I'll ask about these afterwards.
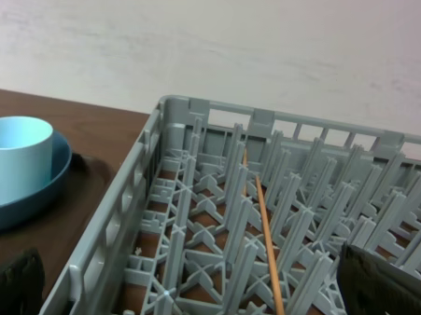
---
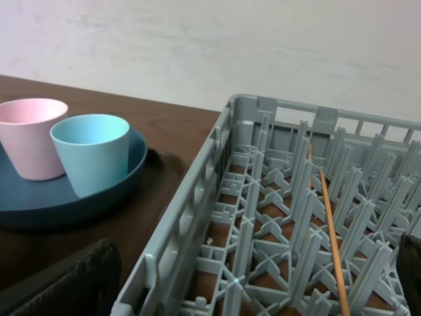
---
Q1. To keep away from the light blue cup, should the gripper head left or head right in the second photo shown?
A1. right

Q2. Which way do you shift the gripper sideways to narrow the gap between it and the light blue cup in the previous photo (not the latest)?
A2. left

